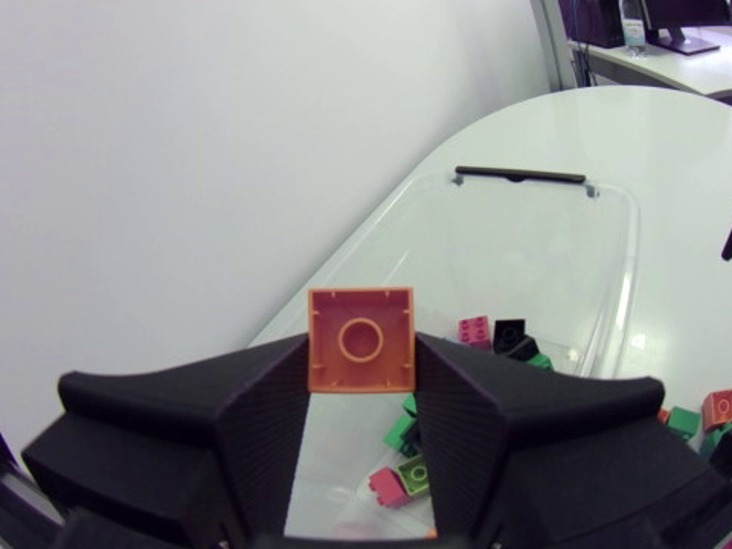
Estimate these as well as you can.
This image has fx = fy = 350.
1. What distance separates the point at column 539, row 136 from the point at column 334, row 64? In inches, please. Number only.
16.1
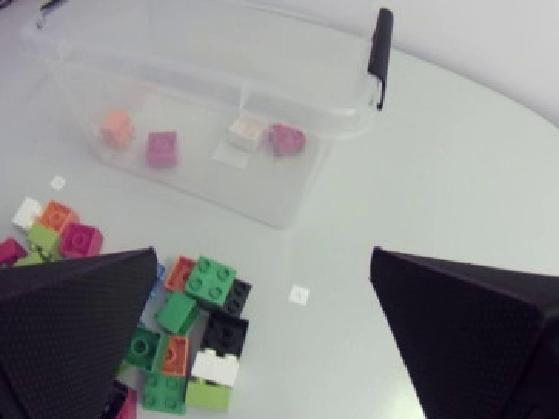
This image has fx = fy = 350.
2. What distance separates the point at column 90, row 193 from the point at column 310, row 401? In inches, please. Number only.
11.5
